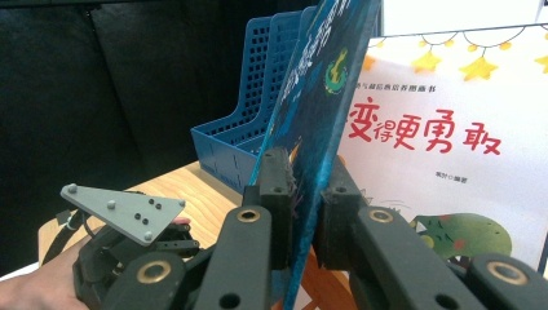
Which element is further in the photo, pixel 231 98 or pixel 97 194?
pixel 231 98

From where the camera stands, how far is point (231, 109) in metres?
1.428

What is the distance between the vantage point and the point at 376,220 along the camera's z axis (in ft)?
0.233

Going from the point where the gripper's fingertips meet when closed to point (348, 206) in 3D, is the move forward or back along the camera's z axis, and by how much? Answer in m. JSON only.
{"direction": "back", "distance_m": 0.037}

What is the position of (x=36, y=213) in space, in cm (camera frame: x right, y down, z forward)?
(-86.6, 21.7, 102.0)

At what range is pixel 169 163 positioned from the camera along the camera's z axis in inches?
51.64

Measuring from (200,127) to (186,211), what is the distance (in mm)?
185

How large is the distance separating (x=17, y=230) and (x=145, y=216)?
1147 millimetres

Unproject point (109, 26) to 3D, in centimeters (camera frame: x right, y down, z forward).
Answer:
(-62.4, -48.8, 105.9)

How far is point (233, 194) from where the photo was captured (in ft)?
1.581

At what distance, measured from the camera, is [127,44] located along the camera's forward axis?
1101 mm

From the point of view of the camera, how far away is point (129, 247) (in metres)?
0.225

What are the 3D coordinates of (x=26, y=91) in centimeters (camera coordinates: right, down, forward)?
(-82.0, -21.1, 92.6)

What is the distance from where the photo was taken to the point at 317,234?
0.082 m

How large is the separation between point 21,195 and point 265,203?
1.265m

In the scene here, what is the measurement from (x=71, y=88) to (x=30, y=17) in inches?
9.35

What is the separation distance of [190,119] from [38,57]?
57.6 centimetres

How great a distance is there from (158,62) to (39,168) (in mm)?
587

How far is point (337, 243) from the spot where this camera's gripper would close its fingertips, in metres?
0.040

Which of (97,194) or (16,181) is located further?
(16,181)

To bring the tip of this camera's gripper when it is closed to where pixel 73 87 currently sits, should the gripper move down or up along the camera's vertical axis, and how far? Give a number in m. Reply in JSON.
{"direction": "up", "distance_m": 0.252}

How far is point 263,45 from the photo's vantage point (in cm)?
61.7

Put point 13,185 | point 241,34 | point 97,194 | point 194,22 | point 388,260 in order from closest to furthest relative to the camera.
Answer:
point 388,260, point 97,194, point 13,185, point 194,22, point 241,34

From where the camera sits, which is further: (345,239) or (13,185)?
(13,185)

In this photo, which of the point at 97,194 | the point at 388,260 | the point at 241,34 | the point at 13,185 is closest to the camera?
the point at 388,260

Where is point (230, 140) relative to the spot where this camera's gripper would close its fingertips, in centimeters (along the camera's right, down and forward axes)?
(-8.9, -3.4, 41.5)

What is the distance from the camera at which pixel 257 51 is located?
2.019ft
